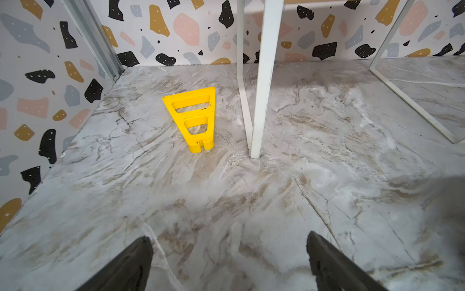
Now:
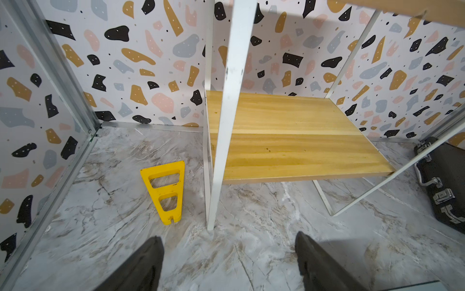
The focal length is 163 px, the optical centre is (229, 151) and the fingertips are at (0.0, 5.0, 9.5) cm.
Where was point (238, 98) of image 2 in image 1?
out of view
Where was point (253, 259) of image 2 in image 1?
[326, 197]
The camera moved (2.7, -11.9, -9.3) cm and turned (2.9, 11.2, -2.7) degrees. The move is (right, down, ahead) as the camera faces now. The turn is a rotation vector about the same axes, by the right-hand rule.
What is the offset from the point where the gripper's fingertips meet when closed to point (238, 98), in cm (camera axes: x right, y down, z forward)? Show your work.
Same point in image 1: out of view, so can't triangulate
Depth ≈ 11.5 cm
Right of the camera ≈ 0.6 cm
Down from the camera ≈ -3.5 cm
From the fingertips = (right, down, depth) - fingertips = (0.6, -3.5, 11.5) - (0.0, 5.0, 9.5) = (0.6, -8.5, 2.0) cm
Would closing now pinch that exact spot? no
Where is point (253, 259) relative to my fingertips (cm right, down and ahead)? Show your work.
Same point in image 1: (326, 197)
Lens distortion: small, but non-square pixels can throw off triangulation
Depth ≈ 29.1 cm
Right of the camera ≈ 4.2 cm
Down from the camera ≈ 18.1 cm
From the fingertips = (right, down, depth) - fingertips = (4.2, 18.1, 29.1) - (0.0, 5.0, 9.5) = (4.2, 13.1, 19.6) cm
Would closing now pinch that exact spot? no
